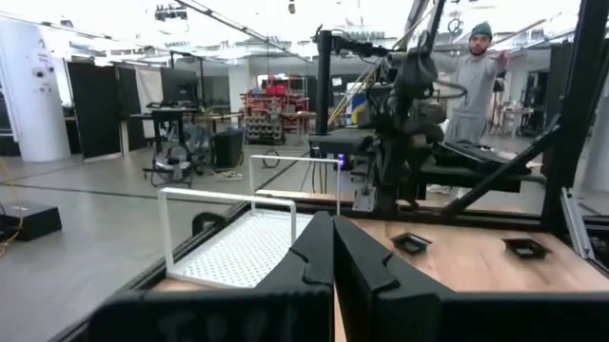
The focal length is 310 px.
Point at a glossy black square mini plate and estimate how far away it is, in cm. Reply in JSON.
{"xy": [409, 242], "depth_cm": 49.6}
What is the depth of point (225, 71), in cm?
440.9
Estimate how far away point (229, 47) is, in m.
4.284
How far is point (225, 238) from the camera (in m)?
0.542
